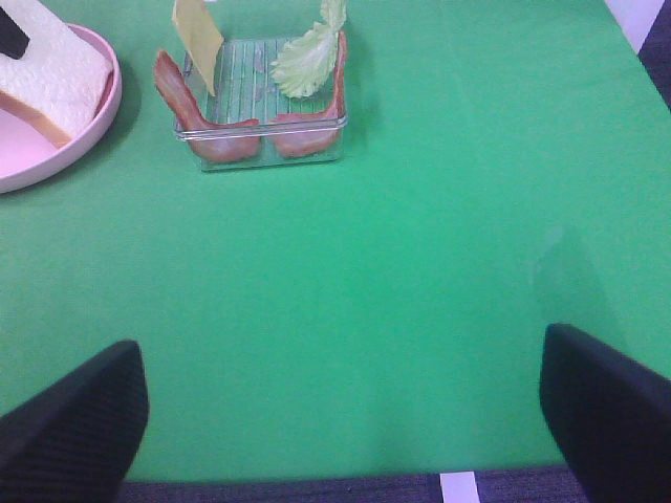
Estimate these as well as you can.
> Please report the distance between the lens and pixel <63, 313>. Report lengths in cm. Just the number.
36.9
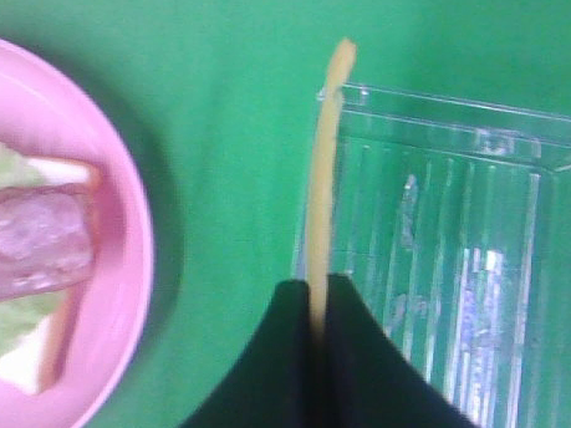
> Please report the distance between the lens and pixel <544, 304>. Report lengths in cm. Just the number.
31.8
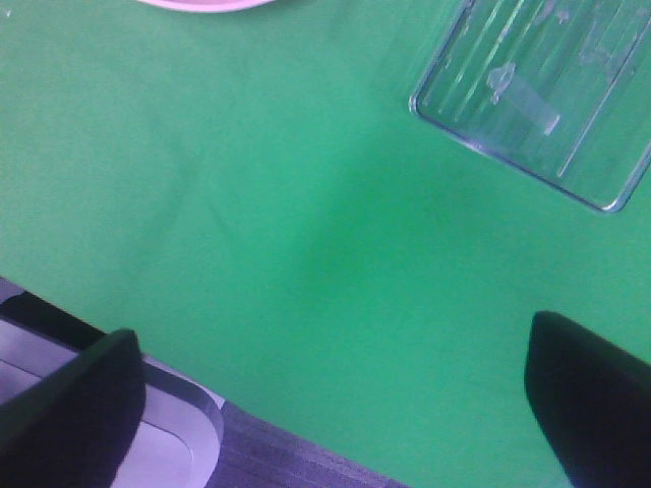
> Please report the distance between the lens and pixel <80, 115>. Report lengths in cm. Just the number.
30.5
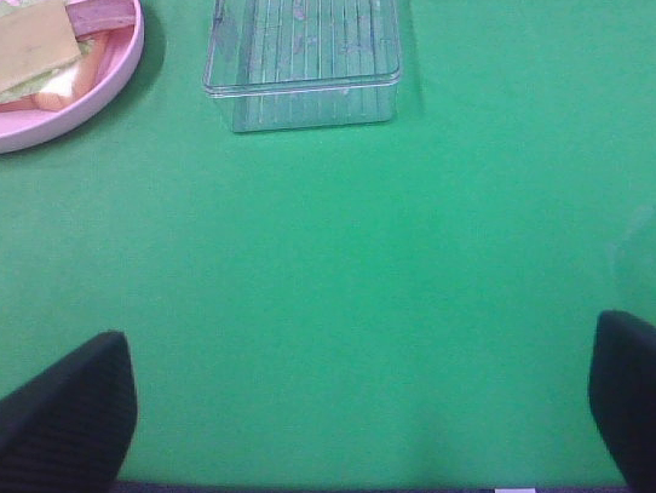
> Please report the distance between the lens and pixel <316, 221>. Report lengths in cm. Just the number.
39.3
